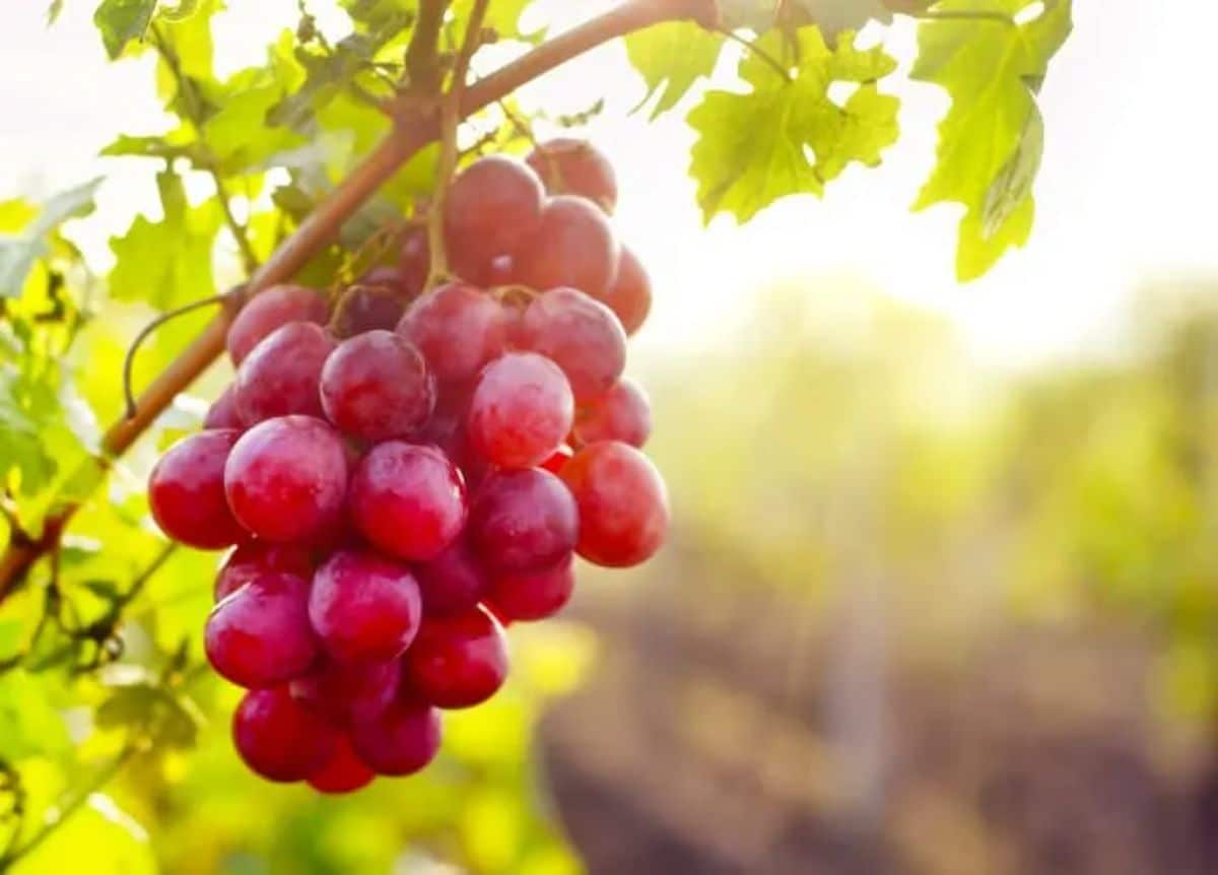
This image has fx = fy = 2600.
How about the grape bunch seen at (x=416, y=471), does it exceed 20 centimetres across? no
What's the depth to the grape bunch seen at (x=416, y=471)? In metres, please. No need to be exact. Depth: 0.48 metres.
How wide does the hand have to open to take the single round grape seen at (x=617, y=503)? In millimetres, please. It measures about 18 millimetres.
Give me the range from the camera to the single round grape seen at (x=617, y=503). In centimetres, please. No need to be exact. Its depth is about 51 centimetres.
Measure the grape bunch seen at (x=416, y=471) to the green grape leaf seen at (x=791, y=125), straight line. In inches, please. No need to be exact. Around 5 inches, point to point.
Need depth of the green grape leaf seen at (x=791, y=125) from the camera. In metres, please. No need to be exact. I'd estimate 0.56 metres.
